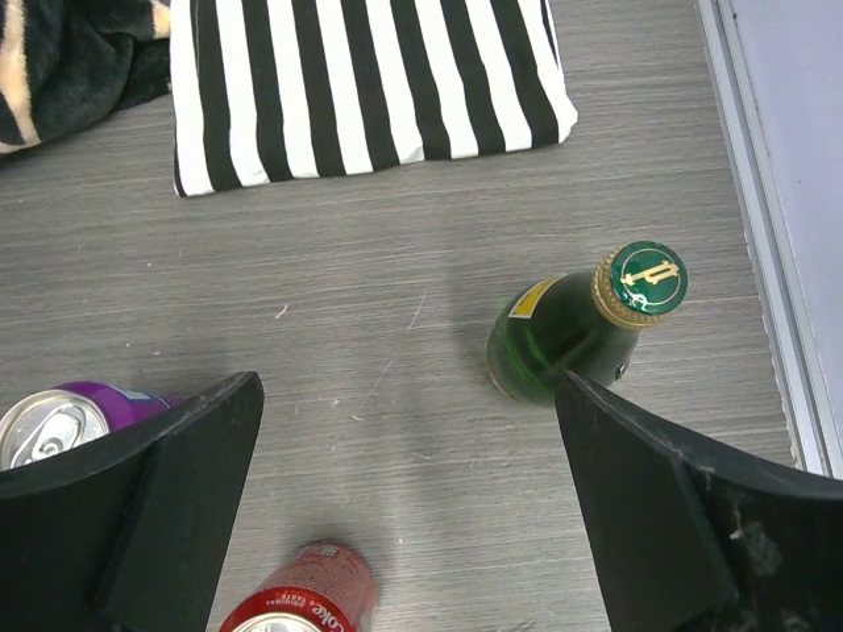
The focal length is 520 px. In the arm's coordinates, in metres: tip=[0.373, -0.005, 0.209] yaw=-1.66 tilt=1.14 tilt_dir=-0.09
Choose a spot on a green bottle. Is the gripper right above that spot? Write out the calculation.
Green bottle: at (577, 321)
Where the gripper would land: (412, 428)
Offset right in the image ≈ 0.064 m
Offset up in the image ≈ 0.030 m
Image right, in the arm's axes = (cos(yaw), sin(yaw)) = (cos(-1.66), sin(-1.66)) = (-0.089, -0.996)
Image up, in the arm's axes = (-sin(yaw), cos(yaw)) = (0.996, -0.089)
Move = offset right × image right + offset up × image up = 0.064 × (-0.089, -0.996) + 0.030 × (0.996, -0.089) = (0.024, -0.066) m
New position = tip + move = (0.373, -0.005) + (0.024, -0.066) = (0.397, -0.071) m
Length of the move = √(0.024² + (-0.066)²) = 0.070 m
Lined up (within 0.02 m)? 0.070 ≥ 0.02, so no
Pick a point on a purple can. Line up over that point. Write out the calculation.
Purple can: at (69, 415)
Where the gripper would land: (412, 428)
Offset right in the image ≈ -0.151 m
Offset up in the image ≈ -0.001 m
Image right, in the arm's axes = (cos(yaw), sin(yaw)) = (cos(-1.66), sin(-1.66)) = (-0.089, -0.996)
Image up, in the arm's axes = (-sin(yaw), cos(yaw)) = (0.996, -0.089)
Move = offset right × image right + offset up × image up = -0.151 × (-0.089, -0.996) + (-0.001) × (0.996, -0.089) = (0.012, 0.150) m
New position = tip + move = (0.373, -0.005) + (0.012, 0.150) = (0.385, 0.145) m
Length of the move = √(0.012² + 0.150²) = 0.150 m
Lined up before the move (within 0.02 m)? 0.150 ≥ 0.02, so no
